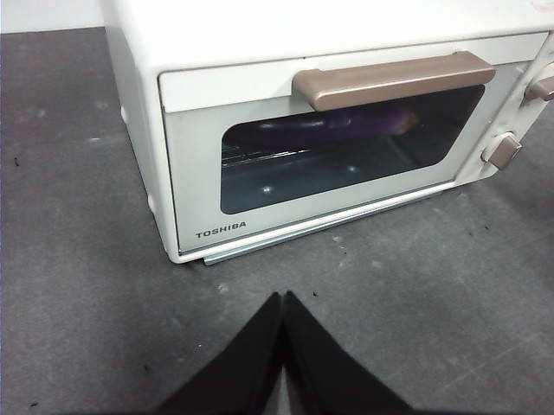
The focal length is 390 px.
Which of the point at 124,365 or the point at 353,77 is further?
the point at 124,365

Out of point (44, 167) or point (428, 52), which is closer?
point (428, 52)

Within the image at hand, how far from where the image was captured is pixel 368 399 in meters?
0.066

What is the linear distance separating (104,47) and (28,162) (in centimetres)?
24.7

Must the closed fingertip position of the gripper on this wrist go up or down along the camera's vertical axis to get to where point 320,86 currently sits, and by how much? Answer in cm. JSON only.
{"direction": "up", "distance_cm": 9.5}

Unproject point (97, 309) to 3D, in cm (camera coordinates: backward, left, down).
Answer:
(-31.5, 14.8, 8.1)

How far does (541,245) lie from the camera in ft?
1.414

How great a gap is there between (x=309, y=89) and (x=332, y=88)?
0.013 m

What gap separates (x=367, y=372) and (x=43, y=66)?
1.971ft

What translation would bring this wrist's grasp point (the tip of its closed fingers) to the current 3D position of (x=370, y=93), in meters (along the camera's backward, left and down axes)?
(-0.096, -0.048, -0.093)

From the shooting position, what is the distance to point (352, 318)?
34.0 centimetres

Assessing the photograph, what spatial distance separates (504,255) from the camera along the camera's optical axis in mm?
412

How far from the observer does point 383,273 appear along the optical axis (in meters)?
0.376

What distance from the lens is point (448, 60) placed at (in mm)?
252

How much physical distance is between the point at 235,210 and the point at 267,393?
21.5cm

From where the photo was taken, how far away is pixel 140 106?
0.709ft

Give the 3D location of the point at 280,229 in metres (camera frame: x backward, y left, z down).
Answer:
(-0.346, 0.002, 0.019)

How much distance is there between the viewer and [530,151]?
54.5 centimetres

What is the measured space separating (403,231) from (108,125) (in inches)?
14.02

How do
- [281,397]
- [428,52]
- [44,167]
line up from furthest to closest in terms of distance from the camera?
1. [44,167]
2. [281,397]
3. [428,52]

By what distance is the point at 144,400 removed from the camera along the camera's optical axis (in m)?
0.276

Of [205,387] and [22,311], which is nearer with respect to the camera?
[205,387]

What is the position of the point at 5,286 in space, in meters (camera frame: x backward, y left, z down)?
(-0.316, 0.223, 0.063)

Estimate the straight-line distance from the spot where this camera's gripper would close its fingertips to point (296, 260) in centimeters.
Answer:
24.9

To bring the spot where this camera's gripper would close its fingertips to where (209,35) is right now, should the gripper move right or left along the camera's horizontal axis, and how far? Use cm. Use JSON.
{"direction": "left", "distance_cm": 3.9}

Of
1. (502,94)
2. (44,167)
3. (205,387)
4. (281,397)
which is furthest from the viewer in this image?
(44,167)

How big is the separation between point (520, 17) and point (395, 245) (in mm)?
219
